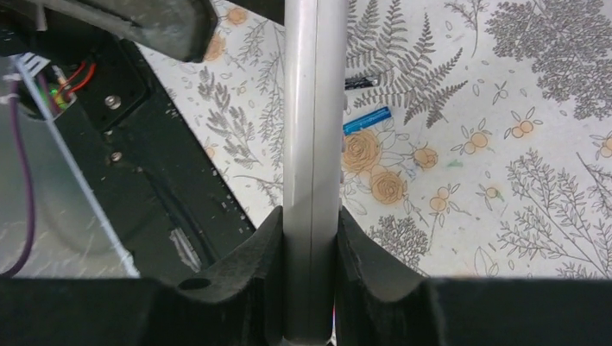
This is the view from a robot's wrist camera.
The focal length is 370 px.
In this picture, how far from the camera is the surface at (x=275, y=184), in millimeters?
335
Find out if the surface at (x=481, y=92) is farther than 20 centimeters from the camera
Yes
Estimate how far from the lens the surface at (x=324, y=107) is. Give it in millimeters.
100
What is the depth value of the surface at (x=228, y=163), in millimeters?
347
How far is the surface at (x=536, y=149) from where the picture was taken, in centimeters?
28.7
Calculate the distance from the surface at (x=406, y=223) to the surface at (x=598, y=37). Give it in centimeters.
20.6
